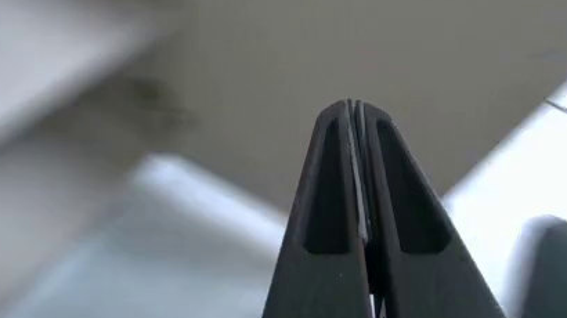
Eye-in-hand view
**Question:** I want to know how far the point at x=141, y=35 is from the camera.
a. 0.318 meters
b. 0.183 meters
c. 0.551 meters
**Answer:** c.

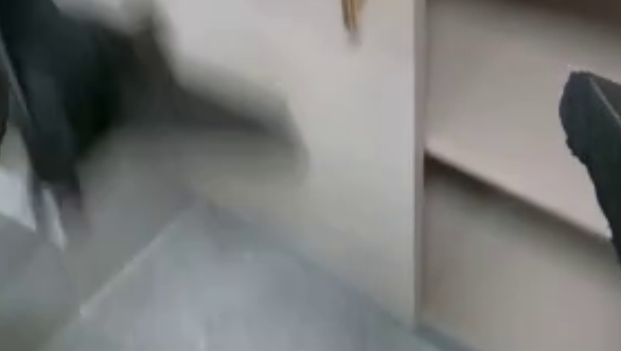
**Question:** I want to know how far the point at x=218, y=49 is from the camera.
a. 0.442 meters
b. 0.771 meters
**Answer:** b.

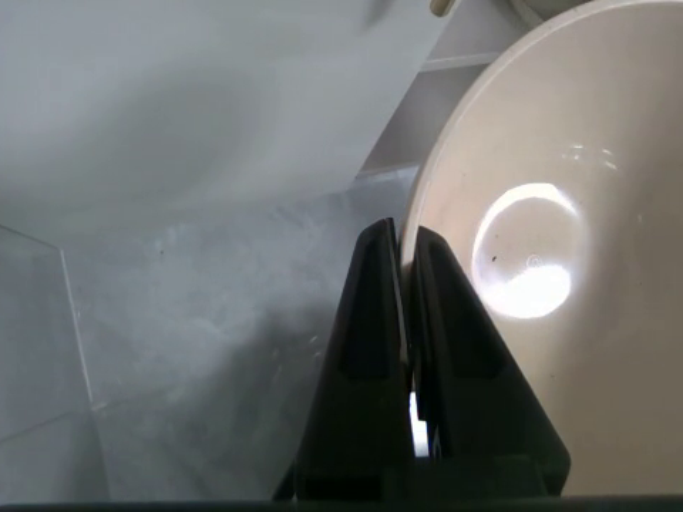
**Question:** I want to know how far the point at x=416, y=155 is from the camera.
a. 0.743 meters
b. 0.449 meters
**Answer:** a.

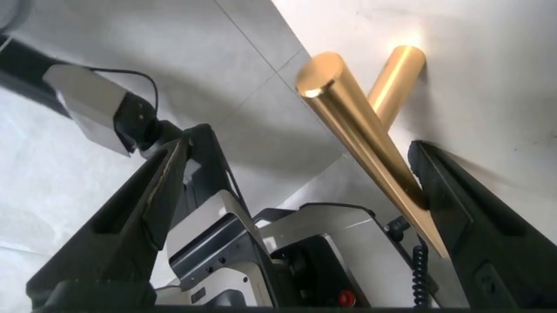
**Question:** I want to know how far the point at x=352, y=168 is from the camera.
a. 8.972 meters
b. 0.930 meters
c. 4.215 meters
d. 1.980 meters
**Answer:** b.

